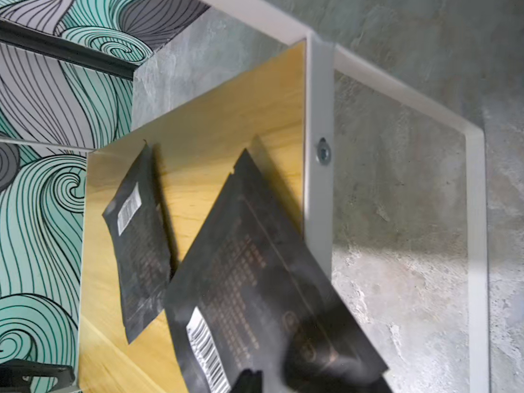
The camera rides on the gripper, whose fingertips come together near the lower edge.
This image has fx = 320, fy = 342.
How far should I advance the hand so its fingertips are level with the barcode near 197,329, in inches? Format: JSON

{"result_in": 1}

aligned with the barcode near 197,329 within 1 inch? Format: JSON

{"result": false}

